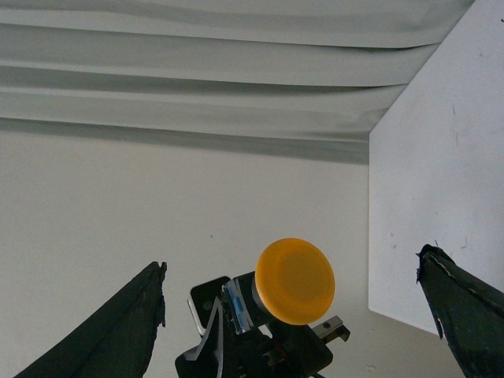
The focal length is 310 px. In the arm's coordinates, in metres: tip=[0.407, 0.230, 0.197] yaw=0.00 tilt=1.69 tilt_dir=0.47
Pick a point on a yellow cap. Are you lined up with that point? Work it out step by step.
Yellow cap: pixel (294, 276)
Where the gripper would land if lowered vertically: right of the image
Error right in the image ≈ 0.011 m (measured in the arm's xy plane; from this camera angle, the point appears left of the landing spot)
Error up in the image ≈ 0.042 m
Image right, in the arm's axes = (cos(yaw), sin(yaw)) = (cos(0.00), sin(0.00)) = (1.000, 0.000)
Image up, in the arm's axes = (-sin(yaw), cos(yaw)) = (0.000, 1.000)
Move = error right · image right + error up · image up = 0.011 · (1.000, 0.000) + 0.042 · (0.000, 1.000) = (0.011, 0.042) m
New position = tip + move = (0.407, 0.230) + (0.011, 0.042) = (0.418, 0.272) m
Length of the move = √(0.011² + 0.042²) = 0.043 m
Lined up (within 0.02 m)? 0.043 ≥ 0.02, so no
